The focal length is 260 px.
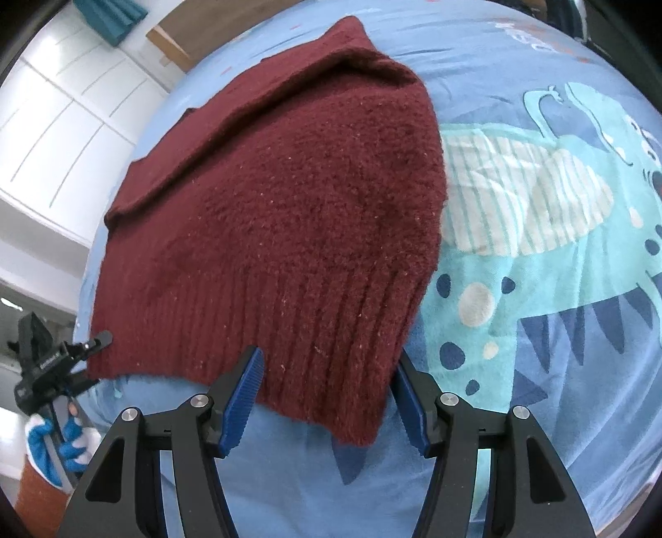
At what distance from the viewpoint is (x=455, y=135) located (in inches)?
4.95

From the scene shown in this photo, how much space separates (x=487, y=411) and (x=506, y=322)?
0.155 feet

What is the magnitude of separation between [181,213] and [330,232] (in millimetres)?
159

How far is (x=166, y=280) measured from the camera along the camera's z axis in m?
0.19

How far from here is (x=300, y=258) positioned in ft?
0.44

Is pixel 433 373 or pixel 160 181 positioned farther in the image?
pixel 160 181

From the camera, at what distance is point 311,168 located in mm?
144

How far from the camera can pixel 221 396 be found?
2.95 inches

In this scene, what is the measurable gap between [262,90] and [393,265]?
0.722 feet

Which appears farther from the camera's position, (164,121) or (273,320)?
(164,121)

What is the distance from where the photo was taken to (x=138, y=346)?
19.5 cm

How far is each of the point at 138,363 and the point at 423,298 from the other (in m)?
0.25

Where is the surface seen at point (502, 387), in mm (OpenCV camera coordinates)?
(79, 48, 89)

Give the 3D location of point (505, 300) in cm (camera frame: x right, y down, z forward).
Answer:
(8.2, 0.8, 9.7)

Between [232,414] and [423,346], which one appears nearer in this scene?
[232,414]

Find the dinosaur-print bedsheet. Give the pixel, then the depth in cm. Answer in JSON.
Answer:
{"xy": [538, 331], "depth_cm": 8.6}

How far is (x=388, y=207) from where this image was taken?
0.387ft

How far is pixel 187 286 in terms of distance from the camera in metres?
0.17
